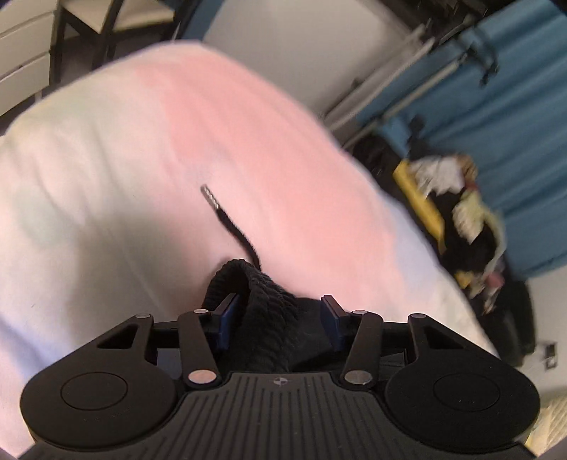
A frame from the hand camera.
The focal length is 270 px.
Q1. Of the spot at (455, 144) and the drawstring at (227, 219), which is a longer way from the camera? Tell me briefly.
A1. It would be the spot at (455, 144).

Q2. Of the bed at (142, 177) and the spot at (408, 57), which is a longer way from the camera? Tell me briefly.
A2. It would be the spot at (408, 57).

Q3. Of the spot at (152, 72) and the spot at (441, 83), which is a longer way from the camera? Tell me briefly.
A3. It would be the spot at (441, 83).

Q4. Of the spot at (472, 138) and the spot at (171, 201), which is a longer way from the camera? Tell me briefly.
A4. It would be the spot at (472, 138).

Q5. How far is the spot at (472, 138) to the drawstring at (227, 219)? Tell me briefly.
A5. Around 139.1cm.

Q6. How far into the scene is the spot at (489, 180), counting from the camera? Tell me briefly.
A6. The spot at (489, 180) sits about 111.4cm away.

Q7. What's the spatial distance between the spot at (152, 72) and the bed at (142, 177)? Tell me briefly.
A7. 11.2cm

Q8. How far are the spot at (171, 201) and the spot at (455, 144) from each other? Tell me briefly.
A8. Approximately 140.3cm.

